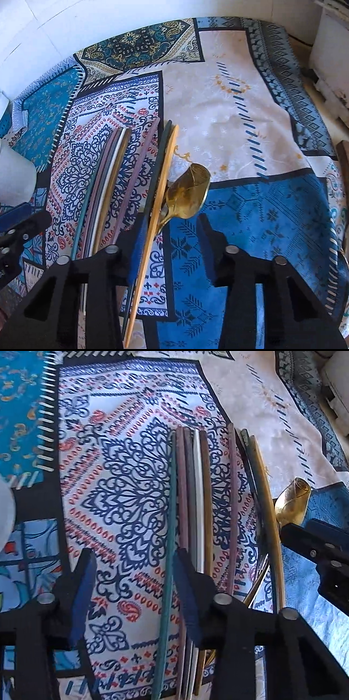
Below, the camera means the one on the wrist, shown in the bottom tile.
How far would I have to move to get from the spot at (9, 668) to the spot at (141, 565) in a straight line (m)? 0.132
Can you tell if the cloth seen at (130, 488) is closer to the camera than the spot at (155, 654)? no
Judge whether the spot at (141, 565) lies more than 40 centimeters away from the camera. no
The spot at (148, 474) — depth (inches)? 7.2
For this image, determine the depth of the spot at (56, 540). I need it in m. 0.149
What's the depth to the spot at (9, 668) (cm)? 11.3
